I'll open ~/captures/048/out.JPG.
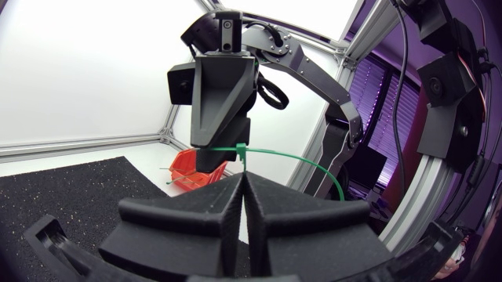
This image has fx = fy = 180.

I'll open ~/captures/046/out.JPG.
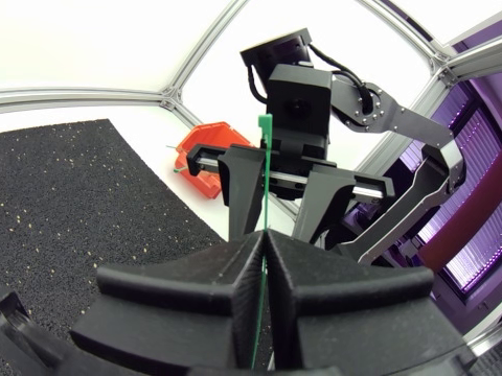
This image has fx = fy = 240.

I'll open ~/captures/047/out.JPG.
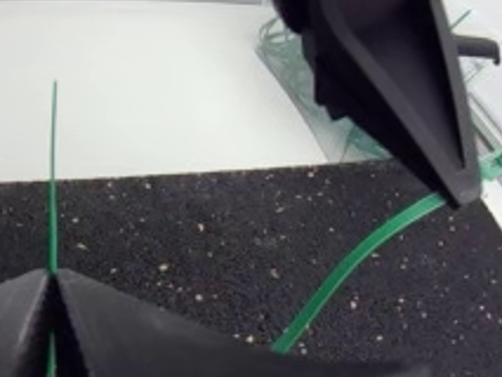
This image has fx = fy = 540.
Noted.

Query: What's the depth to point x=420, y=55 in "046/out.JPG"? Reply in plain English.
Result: The camera's distance to point x=420, y=55 in "046/out.JPG" comes out to 55.5 centimetres.
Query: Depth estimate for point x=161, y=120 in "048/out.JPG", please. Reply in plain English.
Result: As far as I can tell, point x=161, y=120 in "048/out.JPG" is 89.7 centimetres from the camera.
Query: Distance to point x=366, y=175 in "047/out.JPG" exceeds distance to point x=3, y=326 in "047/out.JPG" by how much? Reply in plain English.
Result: The additional distance from the camera to point x=366, y=175 in "047/out.JPG", beyond point x=3, y=326 in "047/out.JPG", is 49.2 centimetres.
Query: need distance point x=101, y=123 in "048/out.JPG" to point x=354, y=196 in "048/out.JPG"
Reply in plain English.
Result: The 3D distance between point x=101, y=123 in "048/out.JPG" and point x=354, y=196 in "048/out.JPG" comes to 195.3 centimetres.
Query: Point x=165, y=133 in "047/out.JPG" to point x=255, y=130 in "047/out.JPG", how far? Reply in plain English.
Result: A string stretched from point x=165, y=133 in "047/out.JPG" to point x=255, y=130 in "047/out.JPG" would measure 10.0 centimetres.
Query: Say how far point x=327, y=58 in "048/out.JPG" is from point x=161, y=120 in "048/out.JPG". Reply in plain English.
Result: A straight line from point x=327, y=58 in "048/out.JPG" to point x=161, y=120 in "048/out.JPG" would be 90.8 centimetres long.
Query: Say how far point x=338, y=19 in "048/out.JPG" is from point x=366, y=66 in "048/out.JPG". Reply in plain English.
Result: Between point x=338, y=19 in "048/out.JPG" and point x=366, y=66 in "048/out.JPG", the distance is 231.9 centimetres.
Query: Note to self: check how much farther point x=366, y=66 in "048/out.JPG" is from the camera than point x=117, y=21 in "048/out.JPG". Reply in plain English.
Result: The depth offset of point x=366, y=66 in "048/out.JPG" relative to point x=117, y=21 in "048/out.JPG" is 172.9 centimetres.
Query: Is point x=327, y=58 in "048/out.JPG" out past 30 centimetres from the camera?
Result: Yes.
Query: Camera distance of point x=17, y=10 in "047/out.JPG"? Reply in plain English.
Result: From the lens, point x=17, y=10 in "047/out.JPG" is about 60.7 centimetres away.
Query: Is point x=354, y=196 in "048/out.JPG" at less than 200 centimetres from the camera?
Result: Yes.
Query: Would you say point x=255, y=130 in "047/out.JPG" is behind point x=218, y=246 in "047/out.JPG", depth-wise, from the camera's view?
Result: Yes.
